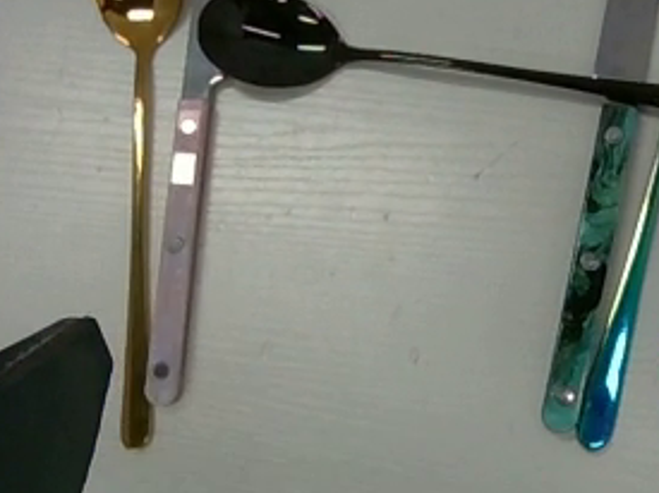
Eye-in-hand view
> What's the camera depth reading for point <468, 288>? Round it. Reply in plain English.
Point <468, 288> lies at roughly 0.33 meters from the camera.
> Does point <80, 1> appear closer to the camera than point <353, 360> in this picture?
Nope.
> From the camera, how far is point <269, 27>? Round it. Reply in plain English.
The image puts point <269, 27> at a depth of 0.35 meters.
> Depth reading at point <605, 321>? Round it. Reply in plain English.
Looking through the camera, point <605, 321> is about 0.31 meters away.
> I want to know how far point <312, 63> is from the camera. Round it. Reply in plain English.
The estimated depth of point <312, 63> from the camera is 0.35 meters.
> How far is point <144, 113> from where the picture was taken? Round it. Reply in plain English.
The image puts point <144, 113> at a depth of 0.37 meters.
